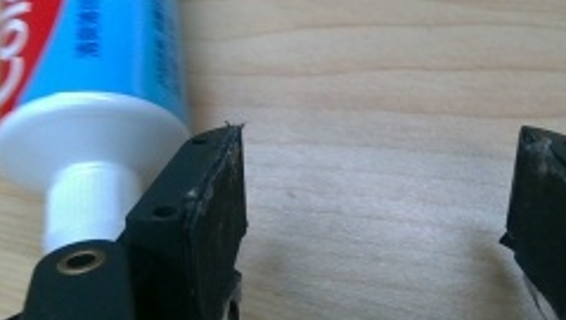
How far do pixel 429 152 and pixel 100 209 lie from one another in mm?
75

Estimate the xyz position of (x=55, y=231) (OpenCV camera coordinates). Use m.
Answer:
(-0.040, 0.012, 0.095)

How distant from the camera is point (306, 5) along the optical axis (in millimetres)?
150

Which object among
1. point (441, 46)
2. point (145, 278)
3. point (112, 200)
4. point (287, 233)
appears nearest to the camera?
point (145, 278)

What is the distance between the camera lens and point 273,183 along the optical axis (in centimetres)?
12.4

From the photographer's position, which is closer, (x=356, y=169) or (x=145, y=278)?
(x=145, y=278)

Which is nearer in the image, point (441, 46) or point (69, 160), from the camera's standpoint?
point (69, 160)

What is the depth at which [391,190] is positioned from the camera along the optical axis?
12.0 cm

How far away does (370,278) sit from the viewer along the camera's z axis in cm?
11.1

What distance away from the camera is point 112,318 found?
0.058 metres

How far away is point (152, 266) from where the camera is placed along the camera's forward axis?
0.072m

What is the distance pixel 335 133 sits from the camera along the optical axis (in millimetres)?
129

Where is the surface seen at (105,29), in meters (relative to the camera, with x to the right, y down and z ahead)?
(-0.035, -0.026, 0.106)

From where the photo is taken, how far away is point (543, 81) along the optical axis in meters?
0.129

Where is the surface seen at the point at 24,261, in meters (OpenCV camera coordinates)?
(-0.058, 0.023, 0.122)

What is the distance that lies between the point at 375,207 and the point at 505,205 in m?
0.030

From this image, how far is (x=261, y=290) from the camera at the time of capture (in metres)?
0.113

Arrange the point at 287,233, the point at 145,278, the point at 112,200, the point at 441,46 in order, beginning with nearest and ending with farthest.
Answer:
the point at 145,278
the point at 112,200
the point at 287,233
the point at 441,46

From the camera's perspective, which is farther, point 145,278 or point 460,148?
point 460,148

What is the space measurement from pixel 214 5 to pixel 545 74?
0.096m

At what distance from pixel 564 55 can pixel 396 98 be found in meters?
0.049

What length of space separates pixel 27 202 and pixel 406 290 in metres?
0.092

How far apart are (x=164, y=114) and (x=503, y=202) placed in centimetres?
7.8
